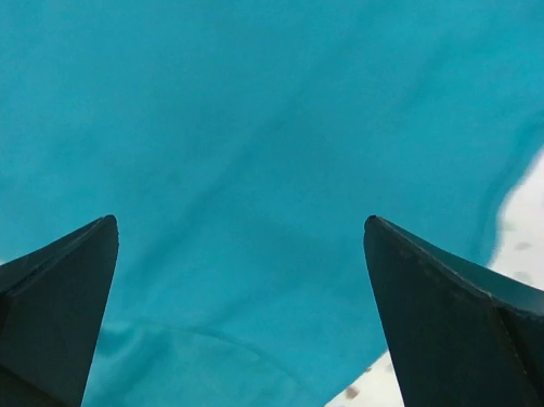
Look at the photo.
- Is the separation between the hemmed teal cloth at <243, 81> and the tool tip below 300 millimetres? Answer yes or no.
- Yes.
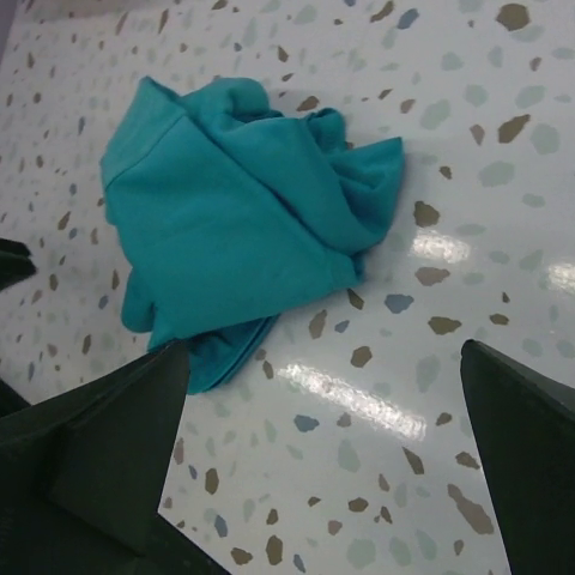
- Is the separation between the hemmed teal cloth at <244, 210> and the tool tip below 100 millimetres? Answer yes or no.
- No.
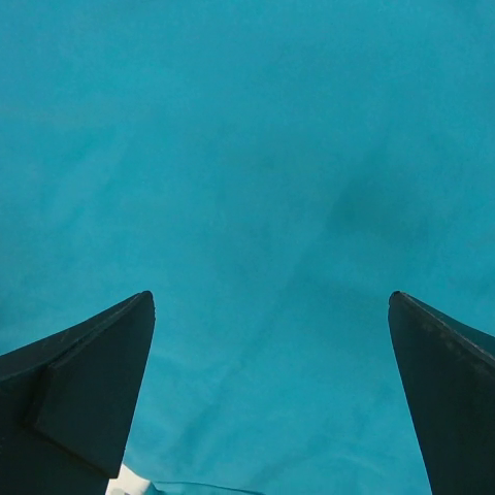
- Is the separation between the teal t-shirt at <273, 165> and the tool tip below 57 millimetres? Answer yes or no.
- No.
